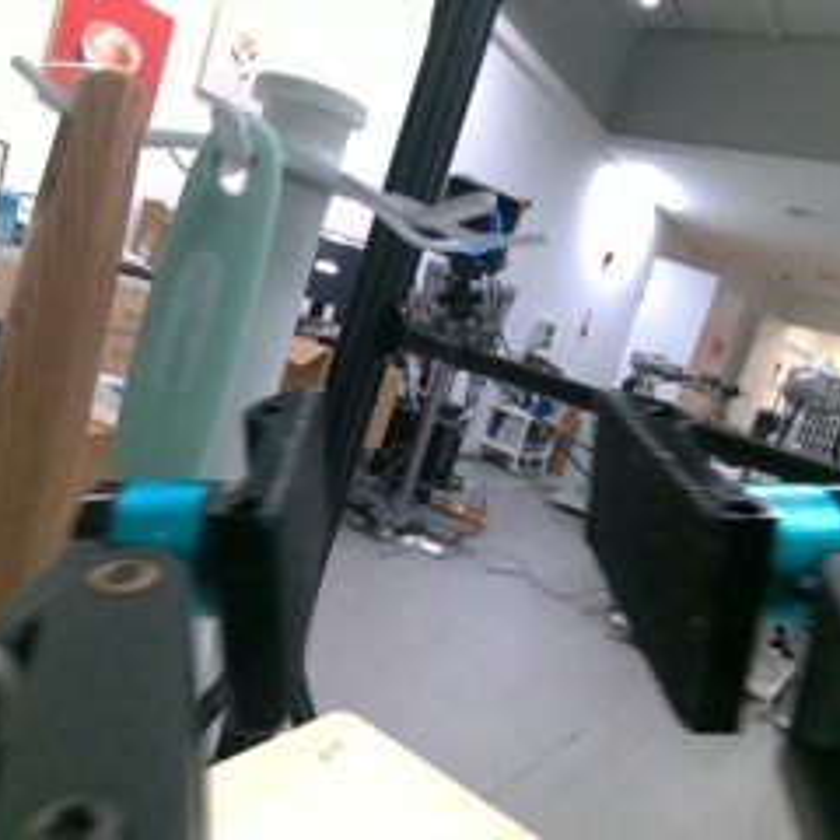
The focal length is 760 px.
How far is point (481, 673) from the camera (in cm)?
231.7
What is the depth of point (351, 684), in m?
2.02
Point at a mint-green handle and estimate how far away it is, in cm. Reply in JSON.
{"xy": [211, 271], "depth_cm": 12.6}
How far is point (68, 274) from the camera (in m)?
0.13
